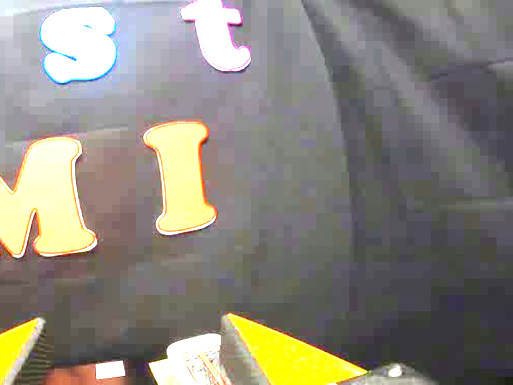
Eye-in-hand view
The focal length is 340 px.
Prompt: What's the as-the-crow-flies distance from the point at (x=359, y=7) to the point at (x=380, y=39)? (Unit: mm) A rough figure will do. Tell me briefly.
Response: Straight line: 144 mm.

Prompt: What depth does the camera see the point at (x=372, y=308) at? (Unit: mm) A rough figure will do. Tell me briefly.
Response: Roughly 977 mm from the viewpoint.

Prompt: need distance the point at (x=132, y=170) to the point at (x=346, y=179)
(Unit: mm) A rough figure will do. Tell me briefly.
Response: Looks like 641 mm.

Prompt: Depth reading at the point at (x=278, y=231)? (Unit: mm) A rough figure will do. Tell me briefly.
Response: Roughly 916 mm.

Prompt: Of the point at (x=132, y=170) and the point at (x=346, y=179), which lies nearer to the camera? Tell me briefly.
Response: Closer: the point at (x=132, y=170)

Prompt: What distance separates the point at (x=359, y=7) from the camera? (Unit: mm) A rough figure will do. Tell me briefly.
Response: Looks like 891 mm.

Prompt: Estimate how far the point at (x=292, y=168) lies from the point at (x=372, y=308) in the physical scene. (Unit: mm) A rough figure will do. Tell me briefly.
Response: About 568 mm, straight-line.

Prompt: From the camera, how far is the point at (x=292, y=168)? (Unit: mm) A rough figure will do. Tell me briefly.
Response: Roughly 936 mm from the viewpoint.

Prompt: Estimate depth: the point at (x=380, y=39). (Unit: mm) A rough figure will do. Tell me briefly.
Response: About 878 mm.

